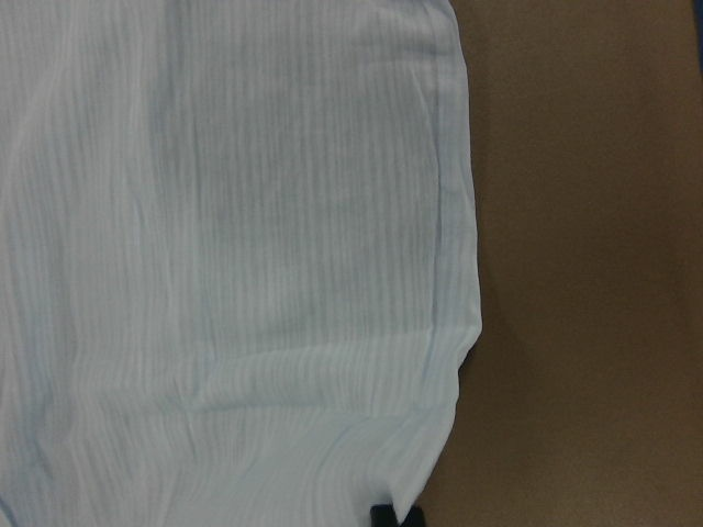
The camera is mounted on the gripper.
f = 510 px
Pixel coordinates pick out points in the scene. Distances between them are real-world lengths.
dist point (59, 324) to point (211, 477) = 11.1 centimetres.
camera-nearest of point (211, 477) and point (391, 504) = Point (391, 504).
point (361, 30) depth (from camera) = 23.5 centimetres.
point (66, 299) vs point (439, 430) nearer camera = Point (439, 430).
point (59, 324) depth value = 26.3 centimetres.
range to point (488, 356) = 23.0 centimetres.
